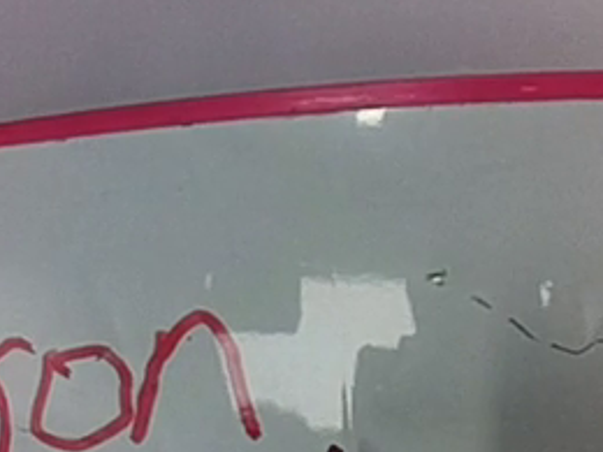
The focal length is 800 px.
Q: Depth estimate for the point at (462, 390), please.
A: 16.1 cm.
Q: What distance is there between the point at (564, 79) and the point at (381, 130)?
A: 3.9 cm.
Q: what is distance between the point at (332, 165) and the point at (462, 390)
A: 5.4 cm.
